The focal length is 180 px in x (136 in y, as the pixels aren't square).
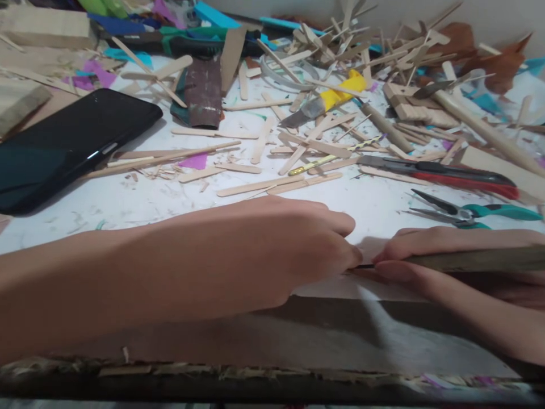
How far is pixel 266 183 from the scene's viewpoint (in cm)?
17.7

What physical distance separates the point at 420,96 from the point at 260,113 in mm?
241

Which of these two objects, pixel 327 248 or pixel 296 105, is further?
pixel 296 105

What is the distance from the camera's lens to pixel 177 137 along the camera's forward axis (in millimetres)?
173

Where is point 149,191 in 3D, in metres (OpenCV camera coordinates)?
(-0.109, -0.016, 0.146)

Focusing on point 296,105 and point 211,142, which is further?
point 296,105

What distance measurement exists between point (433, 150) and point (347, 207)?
0.200 m

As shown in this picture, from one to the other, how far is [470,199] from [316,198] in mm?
203

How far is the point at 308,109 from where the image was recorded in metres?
0.224

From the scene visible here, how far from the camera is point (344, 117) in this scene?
0.797ft

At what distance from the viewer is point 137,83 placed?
168 mm

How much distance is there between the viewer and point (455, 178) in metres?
0.231

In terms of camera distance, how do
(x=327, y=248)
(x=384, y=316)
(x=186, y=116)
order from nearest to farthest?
1. (x=327, y=248)
2. (x=384, y=316)
3. (x=186, y=116)

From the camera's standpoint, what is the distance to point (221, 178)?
6.60 inches

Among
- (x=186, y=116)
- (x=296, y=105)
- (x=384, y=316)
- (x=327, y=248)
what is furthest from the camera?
(x=296, y=105)

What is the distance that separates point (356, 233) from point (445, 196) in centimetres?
14.5

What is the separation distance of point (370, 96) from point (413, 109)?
6.5 cm

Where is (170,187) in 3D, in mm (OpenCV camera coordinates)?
(-93, -21, 152)

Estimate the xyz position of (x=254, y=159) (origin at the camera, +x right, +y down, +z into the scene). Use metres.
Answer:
(-0.020, -0.063, 0.186)

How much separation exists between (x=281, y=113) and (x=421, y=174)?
0.624 ft

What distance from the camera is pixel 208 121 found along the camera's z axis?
180 mm

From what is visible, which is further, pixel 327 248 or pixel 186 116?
pixel 186 116

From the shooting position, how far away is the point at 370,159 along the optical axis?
0.741ft
